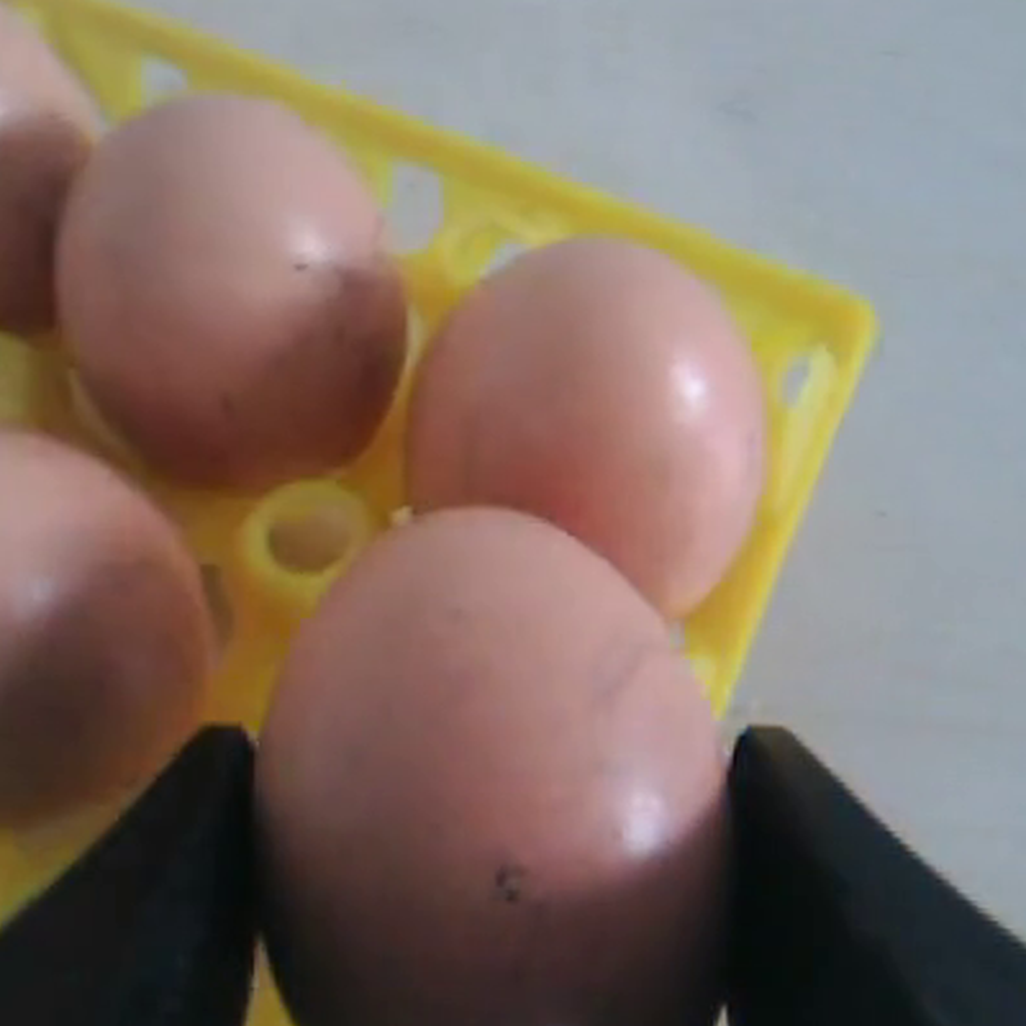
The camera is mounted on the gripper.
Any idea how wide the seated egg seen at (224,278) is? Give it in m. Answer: 0.039 m.
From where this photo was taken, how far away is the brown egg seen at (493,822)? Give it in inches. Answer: 3.5 in.
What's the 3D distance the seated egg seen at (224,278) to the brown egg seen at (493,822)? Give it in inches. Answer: 2.9 in.
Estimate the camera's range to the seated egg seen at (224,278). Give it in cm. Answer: 13.6 cm.
